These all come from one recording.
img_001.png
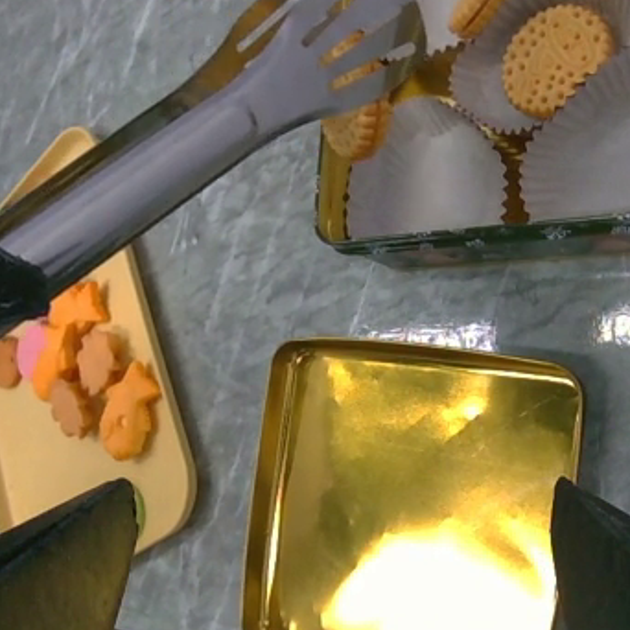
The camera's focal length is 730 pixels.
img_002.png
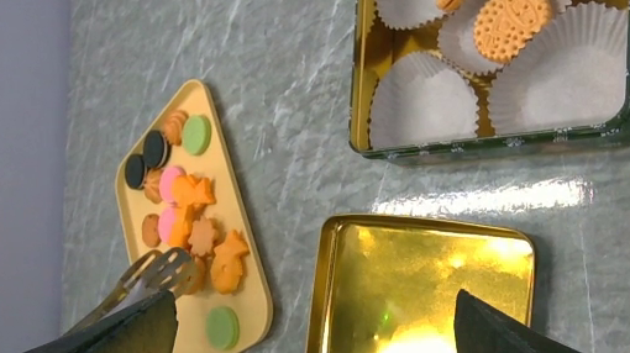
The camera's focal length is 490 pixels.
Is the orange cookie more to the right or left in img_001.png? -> right
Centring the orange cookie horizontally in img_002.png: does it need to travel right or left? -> left
